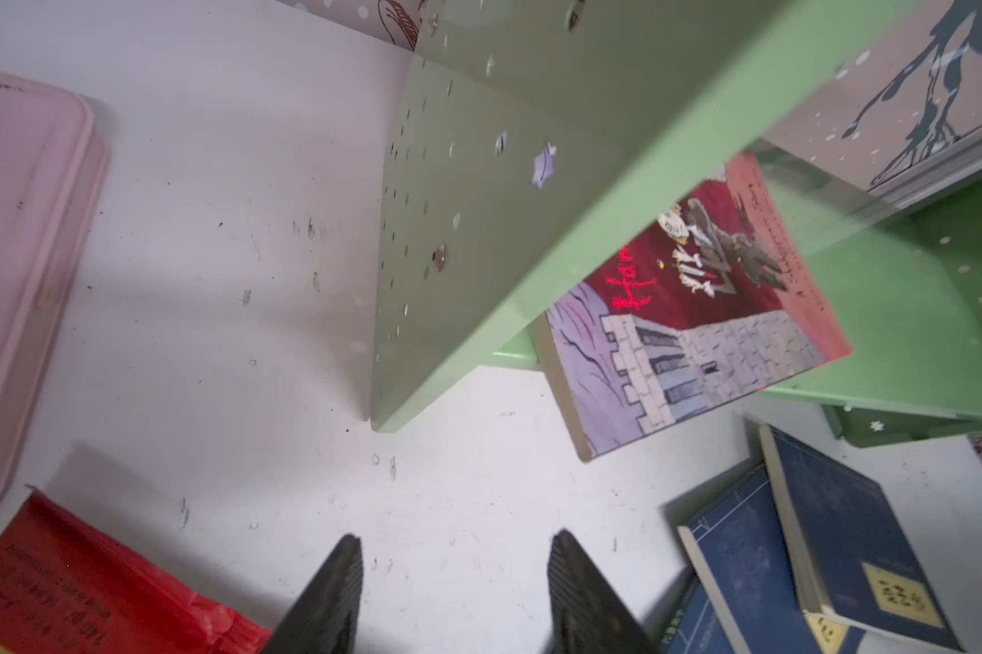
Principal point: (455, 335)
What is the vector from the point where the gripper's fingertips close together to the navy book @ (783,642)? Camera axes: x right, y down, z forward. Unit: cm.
(21.8, 14.3, 15.8)

